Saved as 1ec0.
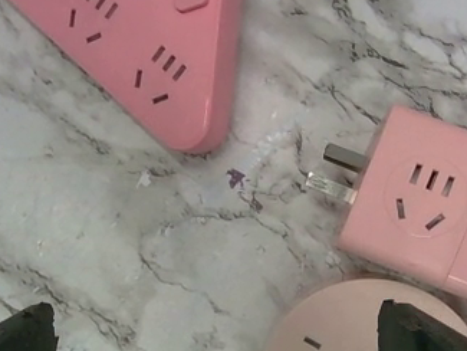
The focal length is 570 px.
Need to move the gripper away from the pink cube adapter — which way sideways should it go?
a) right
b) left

b) left

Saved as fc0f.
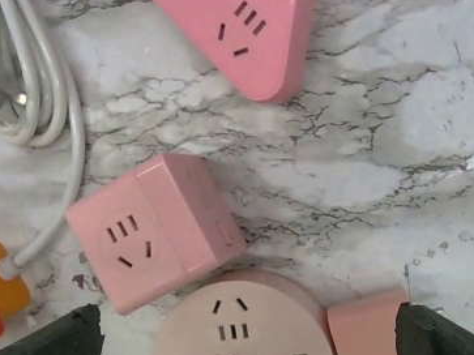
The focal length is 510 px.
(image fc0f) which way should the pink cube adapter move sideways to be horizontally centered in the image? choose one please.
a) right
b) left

a) right

